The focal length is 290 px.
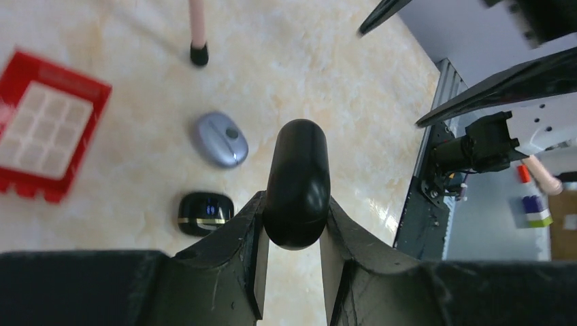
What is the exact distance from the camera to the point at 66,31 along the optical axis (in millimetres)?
264

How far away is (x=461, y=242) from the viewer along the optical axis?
1.854ft

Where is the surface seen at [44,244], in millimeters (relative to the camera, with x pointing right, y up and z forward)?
(-191, -62, 223)

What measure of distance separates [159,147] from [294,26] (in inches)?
11.04

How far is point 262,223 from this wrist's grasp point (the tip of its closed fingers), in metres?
0.044

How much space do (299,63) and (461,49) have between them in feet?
1.668

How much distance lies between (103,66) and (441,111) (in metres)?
0.294

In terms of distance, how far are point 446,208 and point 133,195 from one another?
0.527m

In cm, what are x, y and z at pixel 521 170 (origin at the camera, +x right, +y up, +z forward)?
(65.1, -2.0, 82.8)

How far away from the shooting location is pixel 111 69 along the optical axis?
10.99 inches

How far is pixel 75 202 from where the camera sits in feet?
0.785

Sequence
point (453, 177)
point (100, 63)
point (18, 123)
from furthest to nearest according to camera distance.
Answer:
point (453, 177)
point (100, 63)
point (18, 123)

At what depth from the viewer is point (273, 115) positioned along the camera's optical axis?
380 millimetres

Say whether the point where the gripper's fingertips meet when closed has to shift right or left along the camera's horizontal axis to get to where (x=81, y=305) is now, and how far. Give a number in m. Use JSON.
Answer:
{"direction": "left", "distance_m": 0.022}

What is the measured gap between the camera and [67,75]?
232mm

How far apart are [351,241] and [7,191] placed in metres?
0.265

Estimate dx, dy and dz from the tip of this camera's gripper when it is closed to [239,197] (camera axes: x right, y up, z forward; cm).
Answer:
(-5.9, -1.9, 17.6)

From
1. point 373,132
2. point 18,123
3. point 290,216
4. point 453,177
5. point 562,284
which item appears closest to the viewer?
point 562,284

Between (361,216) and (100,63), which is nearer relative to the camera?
(100,63)

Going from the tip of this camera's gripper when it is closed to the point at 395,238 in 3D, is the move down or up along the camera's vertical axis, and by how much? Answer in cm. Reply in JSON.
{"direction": "down", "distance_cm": 10.1}

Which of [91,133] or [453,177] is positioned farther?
[453,177]

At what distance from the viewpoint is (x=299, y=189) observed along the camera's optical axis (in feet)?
0.344

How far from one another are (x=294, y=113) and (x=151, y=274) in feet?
1.237

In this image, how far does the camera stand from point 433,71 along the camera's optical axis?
0.684m

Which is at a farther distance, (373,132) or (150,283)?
(373,132)

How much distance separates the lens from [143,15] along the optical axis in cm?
31.0

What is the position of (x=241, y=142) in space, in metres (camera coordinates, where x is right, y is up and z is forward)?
(-0.055, 0.022, 0.313)
